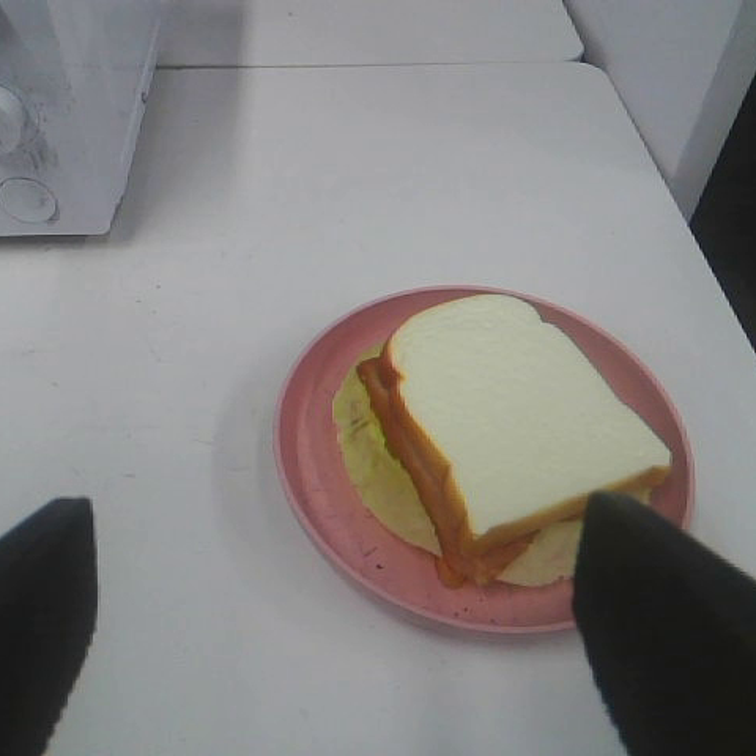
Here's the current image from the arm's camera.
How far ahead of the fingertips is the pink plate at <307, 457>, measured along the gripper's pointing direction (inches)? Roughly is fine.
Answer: 10 in.
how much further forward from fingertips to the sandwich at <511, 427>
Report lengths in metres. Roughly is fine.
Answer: 0.23 m.
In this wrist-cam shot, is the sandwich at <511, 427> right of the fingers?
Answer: Yes.
